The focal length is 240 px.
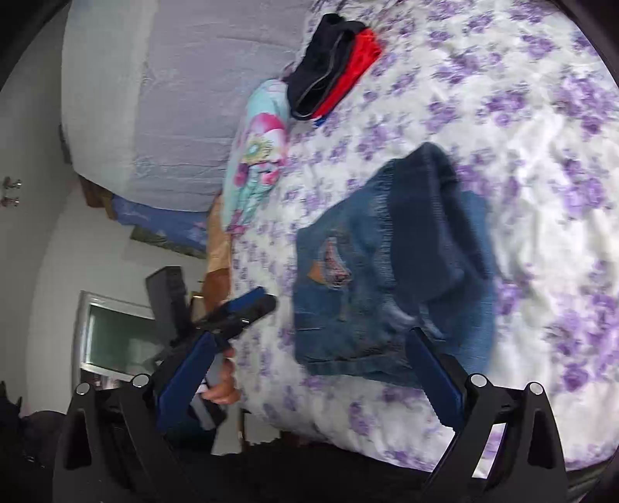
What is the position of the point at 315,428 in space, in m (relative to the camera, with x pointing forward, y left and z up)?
(0.274, -0.006, -0.230)

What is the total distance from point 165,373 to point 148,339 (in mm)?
2025

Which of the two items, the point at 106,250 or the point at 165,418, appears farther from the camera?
the point at 106,250

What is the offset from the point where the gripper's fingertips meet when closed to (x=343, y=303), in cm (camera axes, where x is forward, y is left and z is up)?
(6.3, -2.6, 0.3)

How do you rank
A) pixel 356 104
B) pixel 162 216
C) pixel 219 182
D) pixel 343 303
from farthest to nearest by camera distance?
pixel 162 216
pixel 219 182
pixel 356 104
pixel 343 303

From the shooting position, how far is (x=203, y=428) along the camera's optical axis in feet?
0.800

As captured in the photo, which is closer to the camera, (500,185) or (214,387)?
(500,185)

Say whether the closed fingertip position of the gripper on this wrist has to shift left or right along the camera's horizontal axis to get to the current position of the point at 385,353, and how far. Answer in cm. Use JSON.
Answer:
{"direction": "right", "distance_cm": 5.0}

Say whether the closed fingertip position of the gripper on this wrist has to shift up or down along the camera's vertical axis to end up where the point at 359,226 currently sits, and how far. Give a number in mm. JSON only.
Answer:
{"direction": "up", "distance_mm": 64}

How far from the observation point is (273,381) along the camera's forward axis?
1.244 ft

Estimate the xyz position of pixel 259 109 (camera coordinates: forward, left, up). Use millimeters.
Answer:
(601, 156, 465)

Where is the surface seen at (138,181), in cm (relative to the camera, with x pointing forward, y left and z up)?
(96.6, 91.6, 43.4)

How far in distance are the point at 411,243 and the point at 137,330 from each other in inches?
82.21

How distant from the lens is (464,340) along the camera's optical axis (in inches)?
4.64

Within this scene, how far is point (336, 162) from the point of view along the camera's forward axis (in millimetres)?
367

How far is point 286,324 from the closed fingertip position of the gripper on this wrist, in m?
0.258

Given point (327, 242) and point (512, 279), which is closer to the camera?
point (512, 279)

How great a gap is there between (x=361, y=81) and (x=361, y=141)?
5.96 inches

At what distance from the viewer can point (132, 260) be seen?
1.550 meters

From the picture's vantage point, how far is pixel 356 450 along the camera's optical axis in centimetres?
21.2

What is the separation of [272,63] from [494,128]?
0.799 metres

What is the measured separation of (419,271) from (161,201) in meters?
1.415

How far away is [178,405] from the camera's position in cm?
6.6

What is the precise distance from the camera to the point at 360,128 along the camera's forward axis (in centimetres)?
31.8

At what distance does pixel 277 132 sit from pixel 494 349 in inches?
24.93

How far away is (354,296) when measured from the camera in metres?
0.180

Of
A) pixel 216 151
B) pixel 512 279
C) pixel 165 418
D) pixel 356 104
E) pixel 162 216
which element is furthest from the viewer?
pixel 162 216
